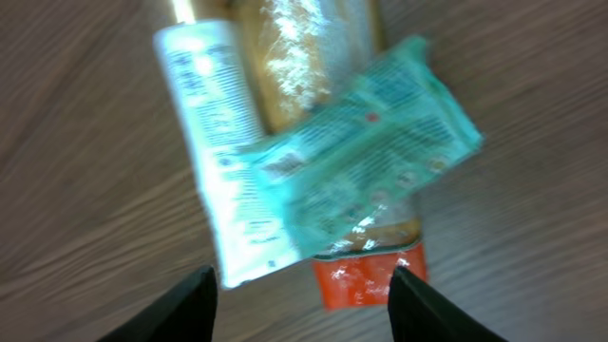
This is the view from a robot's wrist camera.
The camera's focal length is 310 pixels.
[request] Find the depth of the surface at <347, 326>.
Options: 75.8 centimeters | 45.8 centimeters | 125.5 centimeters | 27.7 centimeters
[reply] 27.7 centimeters
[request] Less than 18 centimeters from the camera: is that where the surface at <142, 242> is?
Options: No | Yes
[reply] No
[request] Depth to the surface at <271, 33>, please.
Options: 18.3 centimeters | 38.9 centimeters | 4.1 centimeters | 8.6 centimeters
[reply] 18.3 centimeters
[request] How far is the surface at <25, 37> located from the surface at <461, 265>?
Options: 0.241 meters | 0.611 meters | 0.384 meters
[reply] 0.384 meters
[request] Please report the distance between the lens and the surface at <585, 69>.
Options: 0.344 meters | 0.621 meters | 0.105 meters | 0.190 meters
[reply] 0.190 meters
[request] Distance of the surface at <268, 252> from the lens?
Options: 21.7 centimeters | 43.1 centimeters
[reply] 21.7 centimeters
